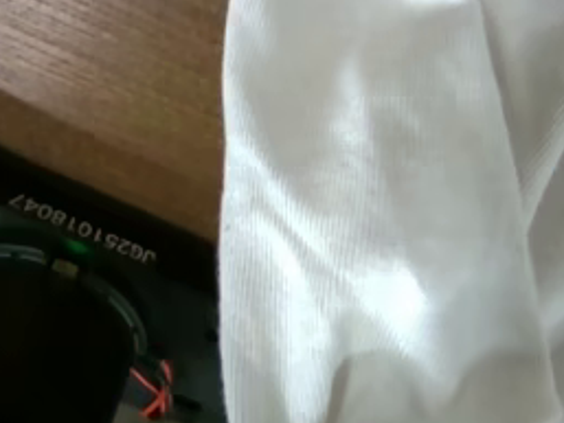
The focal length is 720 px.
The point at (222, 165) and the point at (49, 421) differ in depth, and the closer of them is the point at (49, 421).
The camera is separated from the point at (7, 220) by 20.7 centimeters.
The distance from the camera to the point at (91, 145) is 22.1 centimeters.
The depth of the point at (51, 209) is 21.6 centimeters.
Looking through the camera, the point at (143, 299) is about 21.0 centimeters away.
